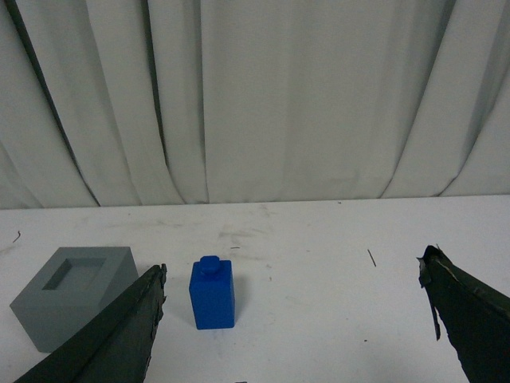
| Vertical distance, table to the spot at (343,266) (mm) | 0 |
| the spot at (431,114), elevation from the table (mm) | 180 |
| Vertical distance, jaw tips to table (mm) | 262 |
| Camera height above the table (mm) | 333 |
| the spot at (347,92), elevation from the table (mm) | 218 |
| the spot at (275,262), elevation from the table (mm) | 0 |
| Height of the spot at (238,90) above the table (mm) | 226 |
